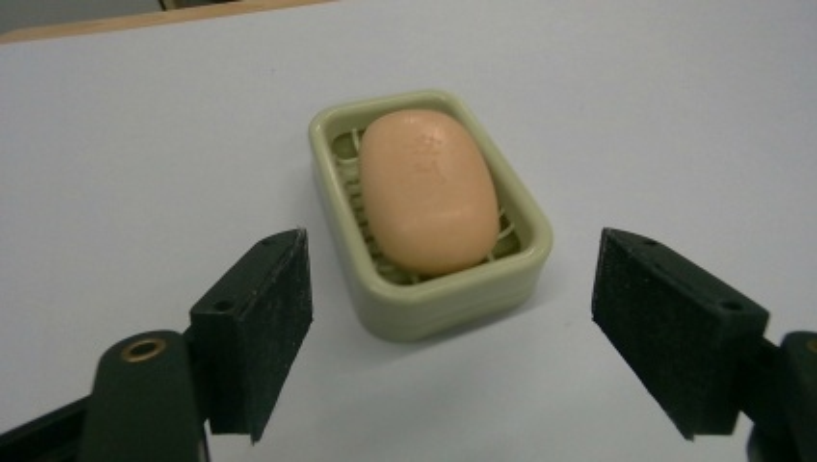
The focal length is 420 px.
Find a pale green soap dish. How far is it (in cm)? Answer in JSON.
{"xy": [409, 305], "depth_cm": 15.4}
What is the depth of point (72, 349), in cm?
16.7
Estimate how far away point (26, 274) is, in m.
0.186
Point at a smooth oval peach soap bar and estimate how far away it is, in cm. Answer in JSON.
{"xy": [426, 185], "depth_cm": 16.7}
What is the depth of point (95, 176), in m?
0.224
